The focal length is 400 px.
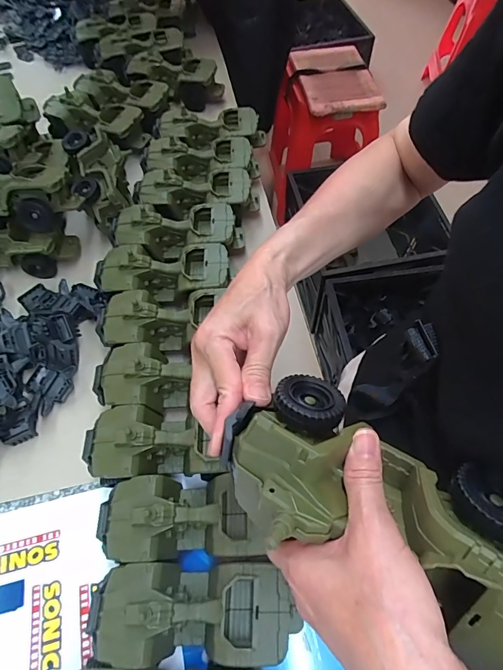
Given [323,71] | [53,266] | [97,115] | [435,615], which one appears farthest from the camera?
[323,71]

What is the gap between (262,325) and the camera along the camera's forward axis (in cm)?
27.0

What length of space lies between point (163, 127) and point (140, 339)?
403mm

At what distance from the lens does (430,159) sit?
301 mm

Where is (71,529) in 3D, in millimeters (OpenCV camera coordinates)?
(-202, 220, 467)

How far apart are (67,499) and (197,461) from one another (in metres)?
0.172

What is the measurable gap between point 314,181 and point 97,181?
881 millimetres

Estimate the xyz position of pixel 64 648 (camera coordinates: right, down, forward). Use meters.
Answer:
(-0.183, 0.311, 0.410)

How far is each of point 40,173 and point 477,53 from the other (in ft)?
1.789

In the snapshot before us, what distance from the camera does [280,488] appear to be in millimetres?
221

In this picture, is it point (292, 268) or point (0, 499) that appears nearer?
point (292, 268)

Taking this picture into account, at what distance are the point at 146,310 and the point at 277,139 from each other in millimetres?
1274

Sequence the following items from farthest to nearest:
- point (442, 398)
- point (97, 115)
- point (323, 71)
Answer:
point (323, 71) > point (97, 115) > point (442, 398)

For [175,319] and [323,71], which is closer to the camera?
[175,319]

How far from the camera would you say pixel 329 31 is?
1749 mm

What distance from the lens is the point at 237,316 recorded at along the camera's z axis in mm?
273

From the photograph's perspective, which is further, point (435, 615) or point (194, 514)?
point (194, 514)

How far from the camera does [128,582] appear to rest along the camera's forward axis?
0.382 m

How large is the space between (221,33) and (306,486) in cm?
107.1

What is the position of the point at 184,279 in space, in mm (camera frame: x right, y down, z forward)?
(-89, -77, 551)

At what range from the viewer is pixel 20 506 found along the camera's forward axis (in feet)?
1.572

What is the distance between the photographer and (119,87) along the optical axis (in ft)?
2.483

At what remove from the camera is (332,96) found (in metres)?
1.191
